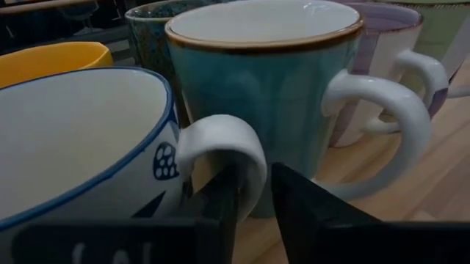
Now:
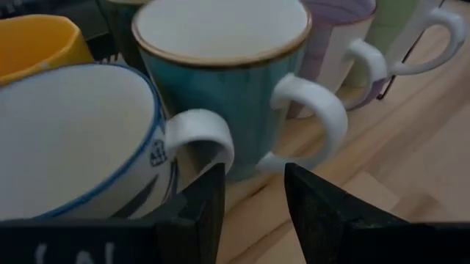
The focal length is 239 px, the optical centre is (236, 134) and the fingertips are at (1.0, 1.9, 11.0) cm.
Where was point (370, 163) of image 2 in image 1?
[428, 200]
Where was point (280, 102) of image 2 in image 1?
[331, 105]
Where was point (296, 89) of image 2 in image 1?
[353, 85]
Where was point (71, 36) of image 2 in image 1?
[100, 56]
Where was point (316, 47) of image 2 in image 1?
[360, 57]
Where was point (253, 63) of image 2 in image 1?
[305, 46]
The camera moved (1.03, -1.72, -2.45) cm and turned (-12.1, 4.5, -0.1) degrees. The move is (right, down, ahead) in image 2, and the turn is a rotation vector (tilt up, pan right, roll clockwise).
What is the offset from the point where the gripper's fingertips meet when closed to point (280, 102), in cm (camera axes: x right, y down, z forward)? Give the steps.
In image 1: (331, 105)
Lens distortion: small
Without the rotation = (331, 105) rotated by (12.1, -4.5, 0.1) degrees = (314, 53)
Disparity in y = 53 - 102 = -49 px
Pixels from centre = 53 - 134 = -81 px
Depth = (focal length * move down - pixels from centre * move ahead) / disparity = (239 * (-1.72) - (-81) * (-2.45)) / (-49) = (-411.08 - 198.45) / (-49) = -609.53 / (-49) = 12.4 cm
Right of the camera = (x - centre x) * depth / focal length = (280 - 236) * 12.4 / 239 = 2.3 cm
Down from the camera = (y - centre y) * depth / focal length = (102 - 134) * 12.4 / 239 = -1.7 cm
From the fingertips = (right, down, depth) - fingertips = (2.3, -1.7, 12.4) - (1.0, 1.9, 11.0) = (1.3, -3.6, 1.4) cm
Between the fingers? no
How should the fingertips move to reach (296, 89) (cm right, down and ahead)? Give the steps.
In image 1: (353, 85)
Lens distortion: small
Without the rotation = (353, 85) rotated by (12.1, -4.5, 0.1) degrees = (338, 32)
Disparity in y = 32 - 89 = -57 px
Pixels from centre = 32 - 134 = -102 px
Depth = (focal length * move down - pixels from centre * move ahead) / disparity = (239 * (-1.72) - (-102) * (-2.45)) / (-57) = (-411.08 - 249.9) / (-57) = -660.98 / (-57) = 11.6 cm
Right of the camera = (x - centre x) * depth / focal length = (296 - 236) * 11.6 / 239 = 2.9 cm
Down from the camera = (y - centre y) * depth / focal length = (89 - 134) * 11.6 / 239 = -2.2 cm
From the fingertips = (right, down, depth) - fingertips = (2.9, -2.2, 11.6) - (1.0, 1.9, 11.0) = (1.9, -4.1, 0.6) cm
Between the fingers? no
